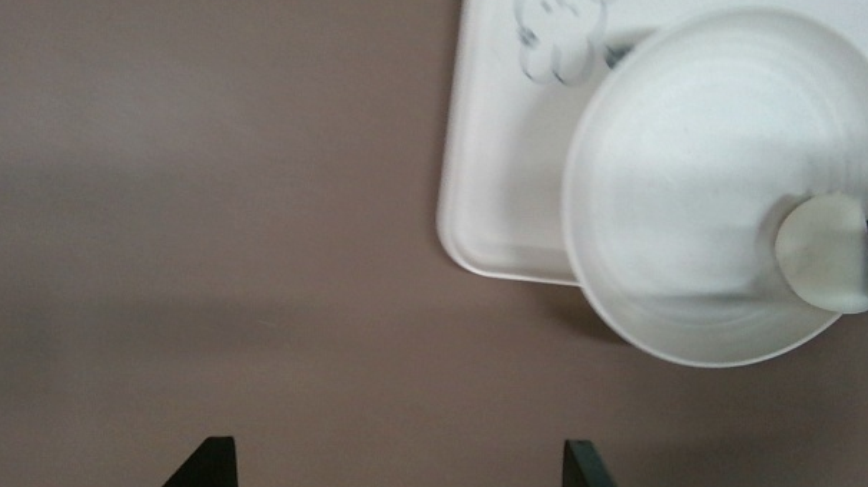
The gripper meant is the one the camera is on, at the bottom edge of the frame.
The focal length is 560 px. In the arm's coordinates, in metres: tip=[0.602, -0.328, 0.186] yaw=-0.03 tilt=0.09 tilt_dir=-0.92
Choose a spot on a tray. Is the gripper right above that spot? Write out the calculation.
Tray: pixel (510, 156)
Where the gripper would land: (401, 313)
Error right in the image ≈ 0.069 m
Error up in the image ≈ 0.097 m
Image right, in the arm's axes = (cos(yaw), sin(yaw)) = (cos(-0.03), sin(-0.03)) = (1.000, -0.030)
Image up, in the arm's axes = (-sin(yaw), cos(yaw)) = (0.030, 1.000)
Move = error right · image right + error up · image up = 0.069 · (1.000, -0.030) + 0.097 · (0.030, 1.000) = (0.072, 0.095) m
Goal = tip + move = (0.602, -0.328) + (0.072, 0.095) = (0.674, -0.233) m
Length of the move = √(0.072² + 0.095²) = 0.119 m
Lined up (within 0.02 m)? 0.119 ≥ 0.02, so no
